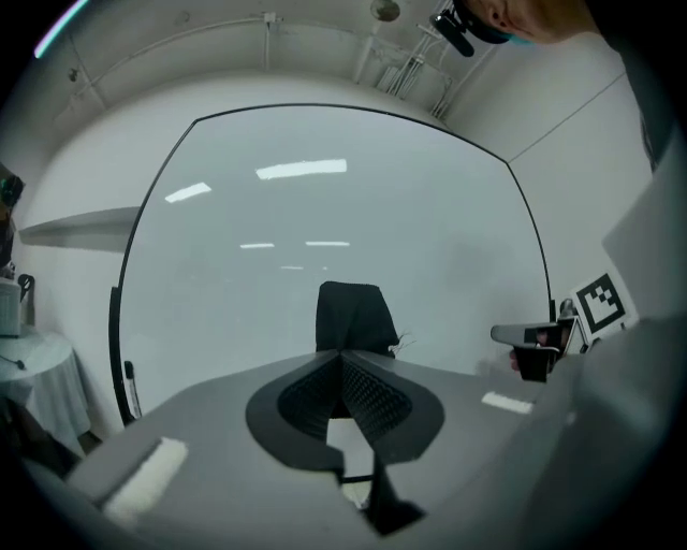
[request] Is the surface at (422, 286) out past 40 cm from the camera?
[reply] No.
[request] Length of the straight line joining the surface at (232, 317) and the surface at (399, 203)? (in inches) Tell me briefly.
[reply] The surface at (399, 203) lies at a distance from the surface at (232, 317) of about 13.6 in.
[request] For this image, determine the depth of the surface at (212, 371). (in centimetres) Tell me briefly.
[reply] Measured from the camera, the surface at (212, 371) is 19.1 cm away.
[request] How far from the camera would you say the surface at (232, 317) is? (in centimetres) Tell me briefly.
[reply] The surface at (232, 317) is at a depth of 21.3 cm.
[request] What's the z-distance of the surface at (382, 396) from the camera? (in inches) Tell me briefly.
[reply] In this image, the depth of the surface at (382, 396) is roughly 2.6 in.
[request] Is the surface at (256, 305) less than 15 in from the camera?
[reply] Yes.
